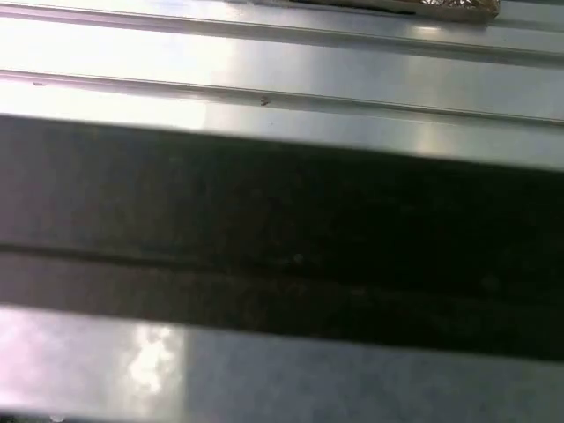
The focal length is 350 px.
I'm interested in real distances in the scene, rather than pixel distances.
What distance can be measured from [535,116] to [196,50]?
201 mm

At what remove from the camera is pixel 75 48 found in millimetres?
203

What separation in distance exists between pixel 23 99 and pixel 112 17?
71 mm

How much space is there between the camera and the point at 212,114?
203 mm

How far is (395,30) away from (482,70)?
0.056 m

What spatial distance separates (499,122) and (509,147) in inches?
0.64

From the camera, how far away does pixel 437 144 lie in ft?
0.661

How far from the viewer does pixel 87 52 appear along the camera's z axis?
20.3cm

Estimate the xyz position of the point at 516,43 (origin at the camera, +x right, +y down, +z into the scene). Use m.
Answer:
(0.139, -0.101, 0.203)

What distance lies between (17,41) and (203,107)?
0.380 feet

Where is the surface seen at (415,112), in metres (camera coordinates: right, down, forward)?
(0.079, -0.060, 0.204)

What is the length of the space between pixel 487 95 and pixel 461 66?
2.3 centimetres

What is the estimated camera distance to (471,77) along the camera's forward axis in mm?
203

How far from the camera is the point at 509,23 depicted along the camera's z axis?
0.204 meters

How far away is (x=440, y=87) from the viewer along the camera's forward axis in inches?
7.96

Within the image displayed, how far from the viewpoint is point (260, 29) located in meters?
0.204

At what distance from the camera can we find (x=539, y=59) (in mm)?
203

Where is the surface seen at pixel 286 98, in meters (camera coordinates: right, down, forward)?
(0.004, -0.068, 0.204)
